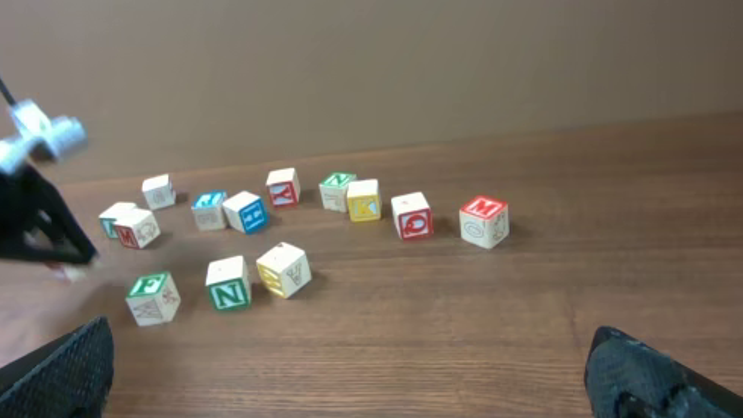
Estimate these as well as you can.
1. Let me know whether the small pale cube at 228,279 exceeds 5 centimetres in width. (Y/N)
N
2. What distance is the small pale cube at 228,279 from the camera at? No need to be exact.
Roughly 39 centimetres from the viewpoint.
